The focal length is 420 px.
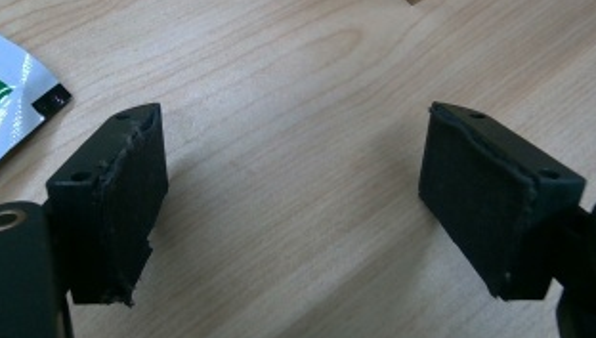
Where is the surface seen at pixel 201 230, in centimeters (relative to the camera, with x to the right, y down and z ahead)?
(-2.3, 1.5, 10.0)

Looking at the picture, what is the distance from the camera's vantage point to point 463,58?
0.399 feet

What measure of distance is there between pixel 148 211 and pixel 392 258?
0.189 ft

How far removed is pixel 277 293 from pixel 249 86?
0.178 ft

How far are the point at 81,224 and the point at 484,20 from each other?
0.123 m

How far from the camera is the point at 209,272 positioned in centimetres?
9.7

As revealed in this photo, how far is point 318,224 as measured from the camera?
0.103 metres

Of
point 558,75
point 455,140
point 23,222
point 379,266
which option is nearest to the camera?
point 23,222

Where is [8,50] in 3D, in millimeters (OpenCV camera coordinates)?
(-76, -31, 101)

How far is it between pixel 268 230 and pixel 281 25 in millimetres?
60

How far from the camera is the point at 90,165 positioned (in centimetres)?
6.6

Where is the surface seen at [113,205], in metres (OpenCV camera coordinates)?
(-0.030, 0.006, 0.066)

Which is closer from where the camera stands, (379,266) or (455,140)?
(455,140)

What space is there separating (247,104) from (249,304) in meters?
0.051

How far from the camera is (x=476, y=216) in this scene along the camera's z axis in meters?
0.077

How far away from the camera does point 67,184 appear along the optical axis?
0.199ft

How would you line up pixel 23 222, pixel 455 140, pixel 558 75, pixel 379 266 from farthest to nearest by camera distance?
pixel 558 75 → pixel 379 266 → pixel 455 140 → pixel 23 222

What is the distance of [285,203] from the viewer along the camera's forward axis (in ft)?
0.340

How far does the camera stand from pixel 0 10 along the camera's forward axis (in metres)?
0.114

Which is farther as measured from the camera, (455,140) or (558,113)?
(558,113)

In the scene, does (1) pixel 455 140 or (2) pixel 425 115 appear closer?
(1) pixel 455 140

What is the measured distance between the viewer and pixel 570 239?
64 mm

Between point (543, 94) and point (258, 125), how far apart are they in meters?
0.080
